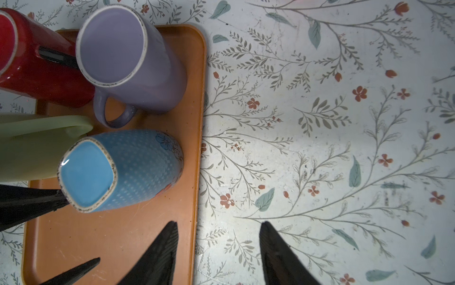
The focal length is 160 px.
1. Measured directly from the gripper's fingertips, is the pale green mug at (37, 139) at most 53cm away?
yes
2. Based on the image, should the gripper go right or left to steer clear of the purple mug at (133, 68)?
right
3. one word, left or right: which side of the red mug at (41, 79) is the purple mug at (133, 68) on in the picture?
right
